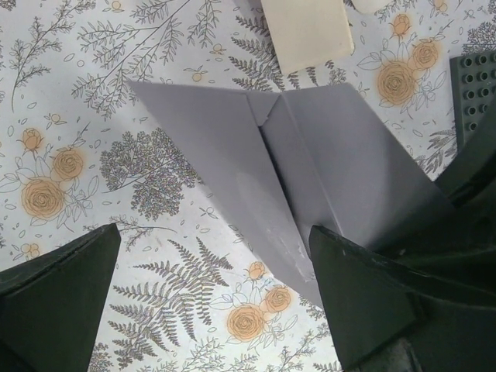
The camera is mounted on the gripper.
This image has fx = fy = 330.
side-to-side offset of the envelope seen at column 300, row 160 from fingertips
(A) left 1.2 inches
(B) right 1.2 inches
B
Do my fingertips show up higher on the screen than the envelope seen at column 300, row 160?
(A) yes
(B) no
B
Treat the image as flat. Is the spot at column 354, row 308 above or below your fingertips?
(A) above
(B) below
B
